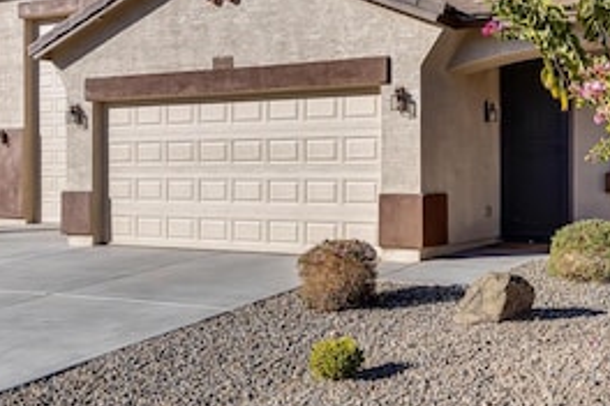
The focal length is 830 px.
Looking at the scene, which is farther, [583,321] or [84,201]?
[84,201]

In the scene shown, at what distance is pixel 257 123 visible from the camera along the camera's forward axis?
1324 cm

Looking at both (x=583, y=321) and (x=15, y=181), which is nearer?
(x=583, y=321)

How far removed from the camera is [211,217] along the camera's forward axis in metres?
13.8

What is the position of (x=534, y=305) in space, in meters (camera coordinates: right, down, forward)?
(2.26, 1.01, 8.00)

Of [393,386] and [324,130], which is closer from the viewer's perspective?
[393,386]

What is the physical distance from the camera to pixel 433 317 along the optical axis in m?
8.04

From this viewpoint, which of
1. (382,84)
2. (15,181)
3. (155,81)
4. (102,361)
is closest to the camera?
(102,361)

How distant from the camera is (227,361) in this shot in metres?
7.26

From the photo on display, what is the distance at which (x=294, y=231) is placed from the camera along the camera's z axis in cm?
1296

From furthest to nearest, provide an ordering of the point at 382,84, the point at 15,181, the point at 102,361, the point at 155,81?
1. the point at 15,181
2. the point at 155,81
3. the point at 382,84
4. the point at 102,361

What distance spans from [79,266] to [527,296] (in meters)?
7.26

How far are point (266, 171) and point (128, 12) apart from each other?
153 inches

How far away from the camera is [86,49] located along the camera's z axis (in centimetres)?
1502

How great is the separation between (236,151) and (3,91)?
28.8 feet

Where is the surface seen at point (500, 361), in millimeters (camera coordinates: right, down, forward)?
(1510, 1219, 6326)

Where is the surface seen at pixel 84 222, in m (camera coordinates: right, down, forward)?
(-3.62, 0.30, 14.77)

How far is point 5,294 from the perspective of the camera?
10715 mm

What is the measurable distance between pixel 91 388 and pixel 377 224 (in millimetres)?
5912

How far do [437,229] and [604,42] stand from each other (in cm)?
590

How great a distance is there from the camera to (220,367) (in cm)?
708

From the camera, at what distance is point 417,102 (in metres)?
11.4

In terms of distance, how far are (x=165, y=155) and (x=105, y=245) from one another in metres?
1.89
